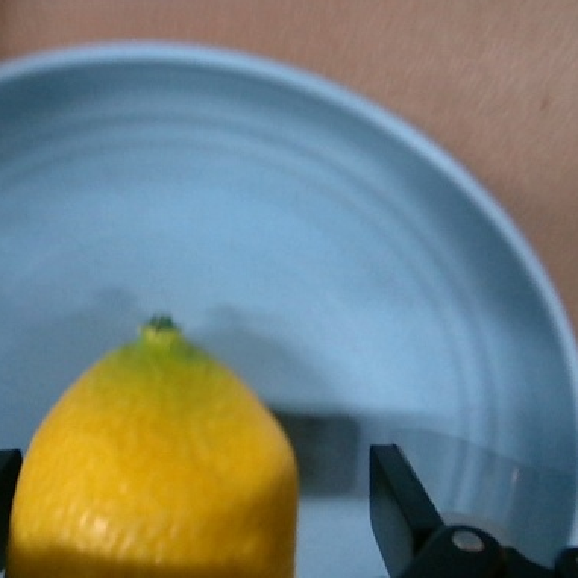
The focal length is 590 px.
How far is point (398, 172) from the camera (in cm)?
13.4
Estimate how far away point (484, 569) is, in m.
0.10
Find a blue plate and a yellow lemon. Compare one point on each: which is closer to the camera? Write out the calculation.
Blue plate: at (355, 223), depth ≈ 13.5 cm
Yellow lemon: at (160, 483), depth ≈ 10.5 cm
Depths: 10.5 < 13.5
Answer: yellow lemon
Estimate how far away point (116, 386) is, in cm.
12.0
